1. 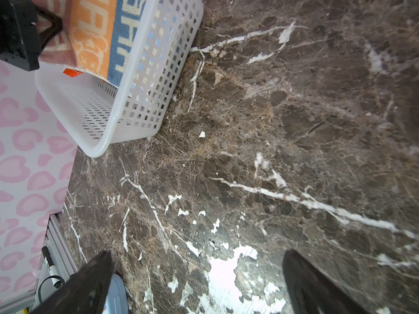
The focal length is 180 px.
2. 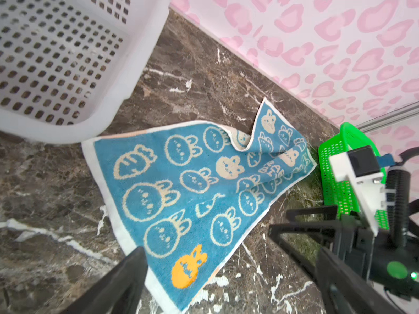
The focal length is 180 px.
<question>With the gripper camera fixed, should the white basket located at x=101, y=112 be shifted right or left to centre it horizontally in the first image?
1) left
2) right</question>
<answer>2</answer>
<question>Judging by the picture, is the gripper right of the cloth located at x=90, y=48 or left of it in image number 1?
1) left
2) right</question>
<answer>2</answer>
